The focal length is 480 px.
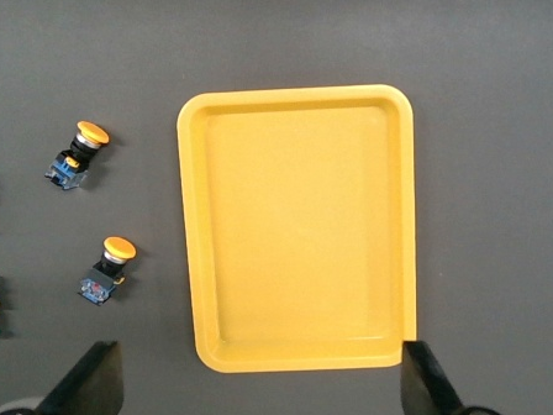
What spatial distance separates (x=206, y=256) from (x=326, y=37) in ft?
0.963

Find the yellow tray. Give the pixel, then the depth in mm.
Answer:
(299, 226), 582 mm

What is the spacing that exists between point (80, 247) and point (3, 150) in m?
0.152

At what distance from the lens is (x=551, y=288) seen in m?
0.585

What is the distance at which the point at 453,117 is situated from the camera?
55.4cm

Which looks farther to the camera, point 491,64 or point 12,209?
point 12,209

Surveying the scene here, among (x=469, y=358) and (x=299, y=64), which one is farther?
(x=469, y=358)

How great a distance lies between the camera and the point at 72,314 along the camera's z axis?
2.034ft

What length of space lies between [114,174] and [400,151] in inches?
13.52

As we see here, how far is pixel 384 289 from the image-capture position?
593 millimetres

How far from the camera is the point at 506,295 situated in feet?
1.933

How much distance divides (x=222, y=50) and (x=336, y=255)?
28.0cm

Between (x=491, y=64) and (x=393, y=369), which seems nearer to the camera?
(x=491, y=64)

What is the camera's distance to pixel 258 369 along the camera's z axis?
1.947ft

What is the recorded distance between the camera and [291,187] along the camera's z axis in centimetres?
57.4

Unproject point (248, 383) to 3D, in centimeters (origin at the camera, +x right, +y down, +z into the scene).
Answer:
(-3.6, 22.7, 62.5)

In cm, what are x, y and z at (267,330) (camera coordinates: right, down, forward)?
(-1.1, 15.4, 60.8)

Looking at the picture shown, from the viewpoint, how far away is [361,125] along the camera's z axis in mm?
559
